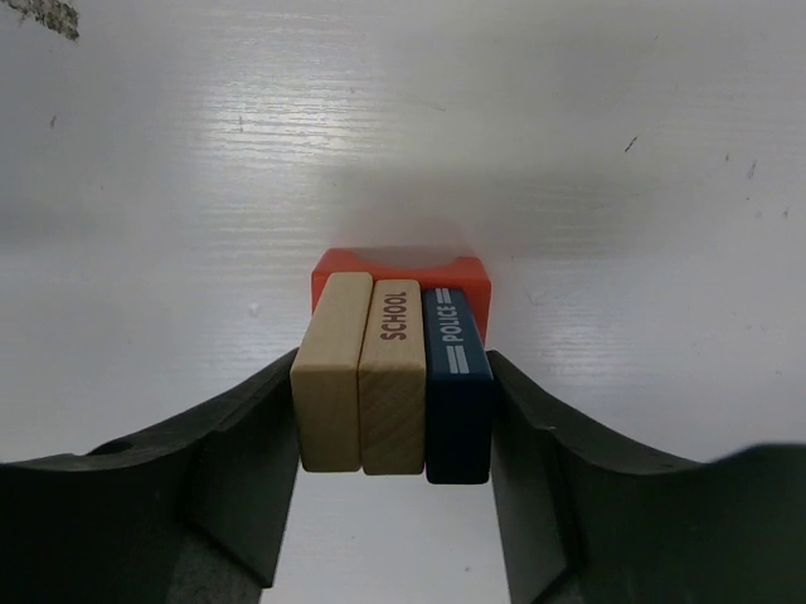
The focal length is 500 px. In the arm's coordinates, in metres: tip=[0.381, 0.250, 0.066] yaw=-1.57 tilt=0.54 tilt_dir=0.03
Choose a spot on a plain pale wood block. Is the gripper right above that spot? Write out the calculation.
Plain pale wood block: pixel (325, 364)
Spot straight below the gripper: (394, 361)
Gap right in the image ≈ -0.012 m
Gap up in the image ≈ 0.018 m
Image right, in the arm's axes = (cos(yaw), sin(yaw)) = (cos(-1.57), sin(-1.57)) = (0.001, -1.000)
Image up, in the arm's axes = (-sin(yaw), cos(yaw)) = (1.000, 0.001)
Move = gap right × image right + gap up × image up = -0.012 × (0.001, -1.000) + 0.018 × (1.000, 0.001) = (0.018, 0.012) m
Target = tip + move = (0.381, 0.250) + (0.018, 0.012) = (0.399, 0.262) m
Distance to move = √(0.018² + 0.012²) = 0.022 m
Lined up (within 0.02 m)? 0.022 ≥ 0.02, so no
